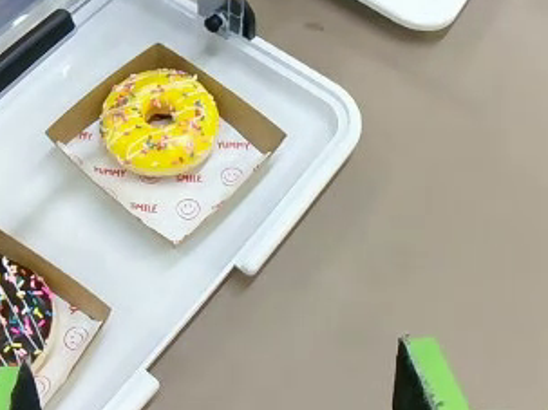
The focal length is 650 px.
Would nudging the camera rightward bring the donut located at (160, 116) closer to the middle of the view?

No.

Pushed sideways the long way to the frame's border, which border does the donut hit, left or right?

Right.

